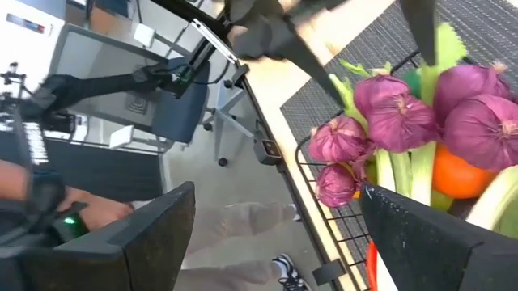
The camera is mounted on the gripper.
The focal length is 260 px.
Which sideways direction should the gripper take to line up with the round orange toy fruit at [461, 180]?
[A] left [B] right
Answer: B
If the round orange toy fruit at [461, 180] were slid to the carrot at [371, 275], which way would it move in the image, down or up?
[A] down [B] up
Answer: A
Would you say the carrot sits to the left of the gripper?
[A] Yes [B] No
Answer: B
